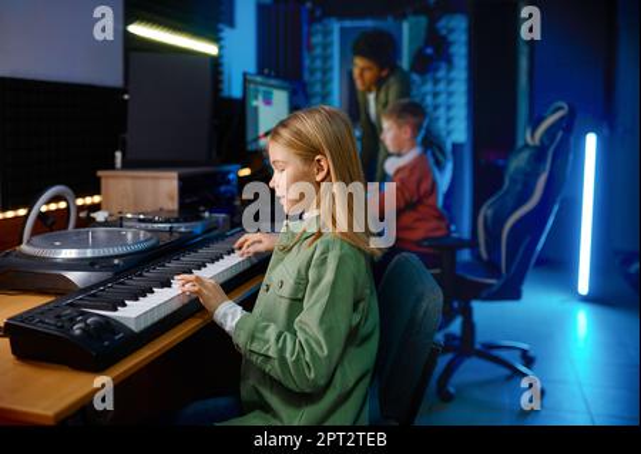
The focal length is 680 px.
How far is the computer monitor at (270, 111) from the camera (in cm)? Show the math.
Edges: (259, 74), (259, 150)
True span ≈ 37.6 cm
Span in pixels = 150 − 74 = 76 px
Distance = focal length × true span ÷ span in pixels = 680 × 37.6 ÷ 76 = 336.4 cm
